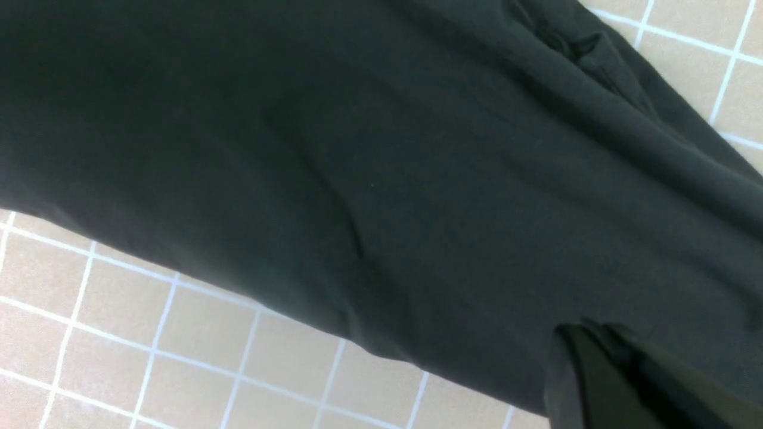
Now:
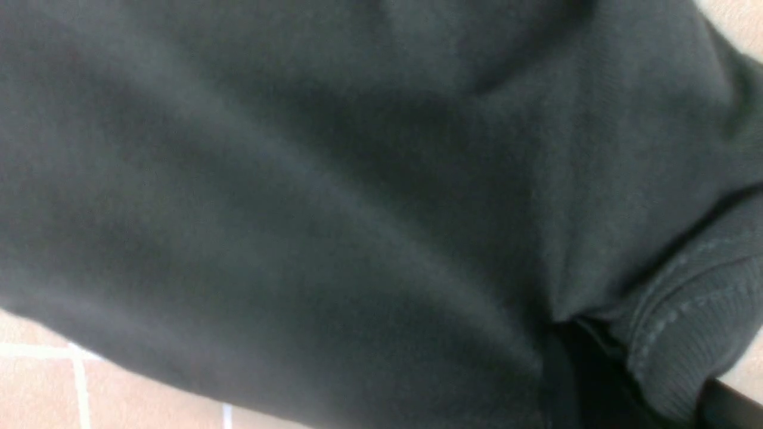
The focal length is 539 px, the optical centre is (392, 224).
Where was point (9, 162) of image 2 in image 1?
out of view
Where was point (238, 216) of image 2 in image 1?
out of view
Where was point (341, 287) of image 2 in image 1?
out of view
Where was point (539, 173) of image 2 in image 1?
out of view
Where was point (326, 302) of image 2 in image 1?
out of view
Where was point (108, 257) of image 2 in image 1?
out of view
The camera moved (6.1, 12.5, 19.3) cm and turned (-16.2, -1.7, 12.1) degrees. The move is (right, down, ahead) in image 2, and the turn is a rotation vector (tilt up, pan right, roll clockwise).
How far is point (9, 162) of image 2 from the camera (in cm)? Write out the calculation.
Same point in image 1: out of view, so can't triangulate
Depth by eye ~ 15.1 cm
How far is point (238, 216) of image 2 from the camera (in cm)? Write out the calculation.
Same point in image 1: out of view, so can't triangulate
Depth by eye ~ 15.3 cm
